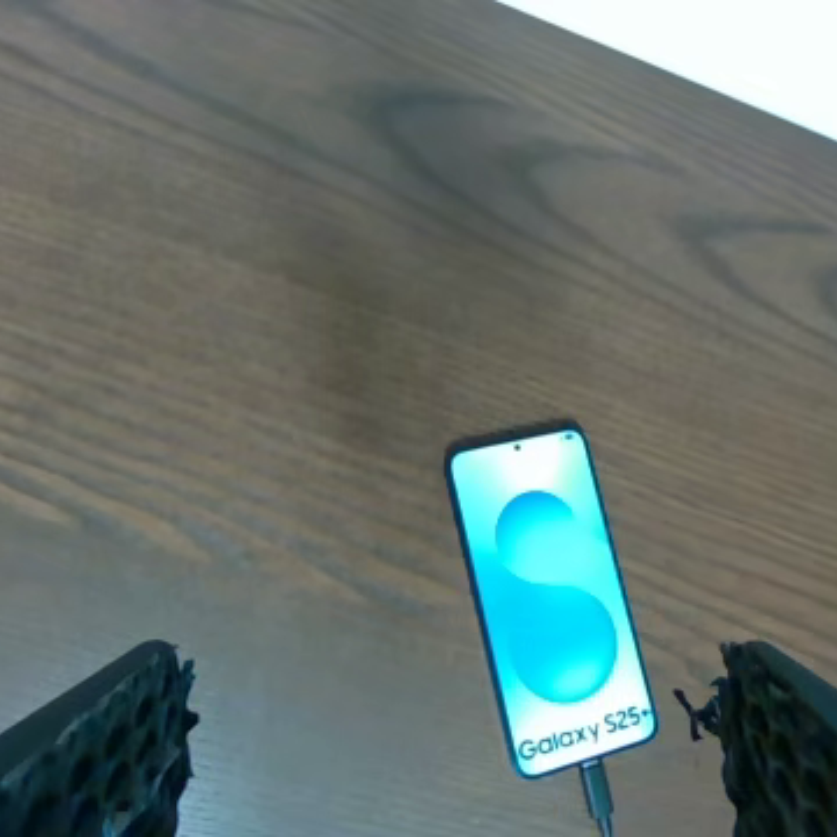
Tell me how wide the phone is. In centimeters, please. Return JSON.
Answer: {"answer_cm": 7.3}
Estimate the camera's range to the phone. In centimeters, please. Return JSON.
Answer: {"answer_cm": 35.9}
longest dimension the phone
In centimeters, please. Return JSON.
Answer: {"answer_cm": 16.0}
